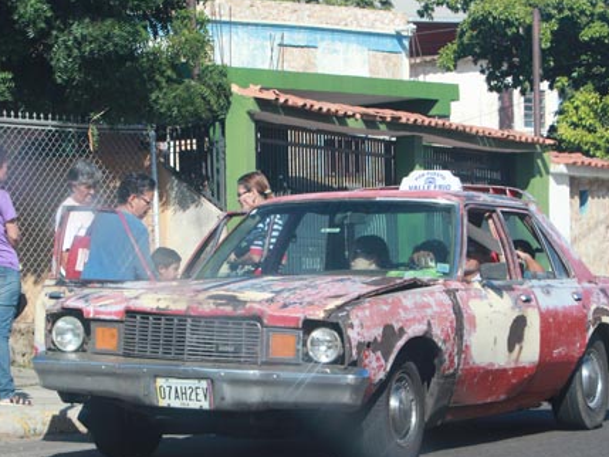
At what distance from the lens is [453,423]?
33.1ft

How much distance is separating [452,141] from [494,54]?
1259cm

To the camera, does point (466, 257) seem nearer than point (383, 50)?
Yes

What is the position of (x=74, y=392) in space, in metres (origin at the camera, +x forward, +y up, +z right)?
(7.18, -0.89, -1.25)

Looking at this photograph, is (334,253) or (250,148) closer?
(334,253)

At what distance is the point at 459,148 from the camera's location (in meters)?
20.8

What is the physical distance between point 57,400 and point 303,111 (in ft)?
22.8

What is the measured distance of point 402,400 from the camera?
7251 mm

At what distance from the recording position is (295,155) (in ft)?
54.5

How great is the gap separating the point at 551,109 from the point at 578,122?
15.2 meters

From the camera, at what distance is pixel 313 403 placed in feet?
22.0

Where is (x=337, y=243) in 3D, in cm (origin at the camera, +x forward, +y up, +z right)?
(841, -9, 21)

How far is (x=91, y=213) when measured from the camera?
950cm

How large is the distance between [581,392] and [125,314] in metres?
3.73

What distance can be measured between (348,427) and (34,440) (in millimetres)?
2964

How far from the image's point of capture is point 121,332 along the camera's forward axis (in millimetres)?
7169

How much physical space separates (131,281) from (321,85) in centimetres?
1856

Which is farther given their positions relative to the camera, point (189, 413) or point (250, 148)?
point (250, 148)

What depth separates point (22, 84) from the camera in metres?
16.2

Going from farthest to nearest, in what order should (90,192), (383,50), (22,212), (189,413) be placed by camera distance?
(383,50), (22,212), (90,192), (189,413)

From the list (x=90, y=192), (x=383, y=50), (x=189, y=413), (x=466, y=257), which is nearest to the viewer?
(x=189, y=413)

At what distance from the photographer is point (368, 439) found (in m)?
7.06

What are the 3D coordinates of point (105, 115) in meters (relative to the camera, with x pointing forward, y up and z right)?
(15.65, 1.33, -2.35)
